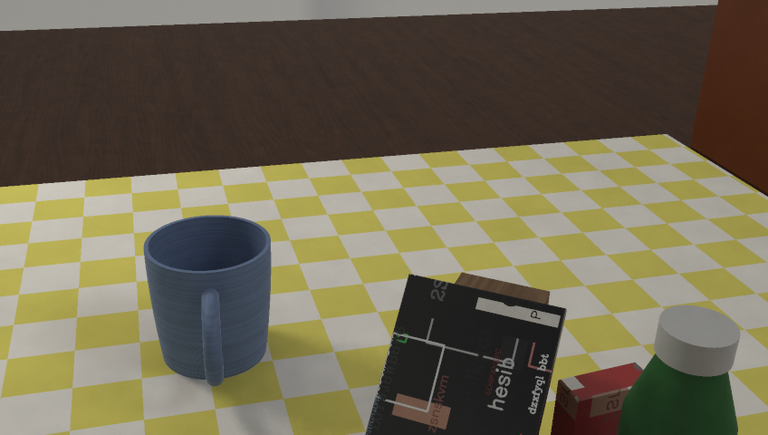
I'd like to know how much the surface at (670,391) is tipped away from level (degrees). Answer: 71
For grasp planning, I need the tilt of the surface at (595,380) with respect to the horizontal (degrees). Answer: 0
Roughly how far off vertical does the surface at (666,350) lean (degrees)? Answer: 0
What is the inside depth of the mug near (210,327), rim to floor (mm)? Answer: 73
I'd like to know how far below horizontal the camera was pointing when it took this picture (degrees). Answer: 26
